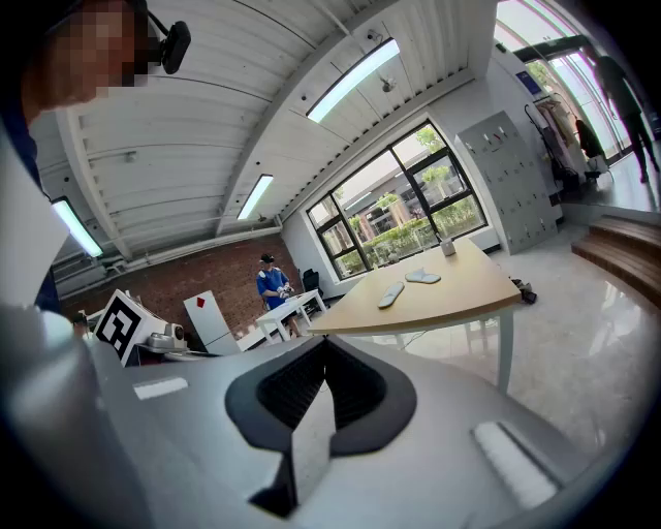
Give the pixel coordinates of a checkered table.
Checkered table not visible
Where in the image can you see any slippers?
(391, 297)
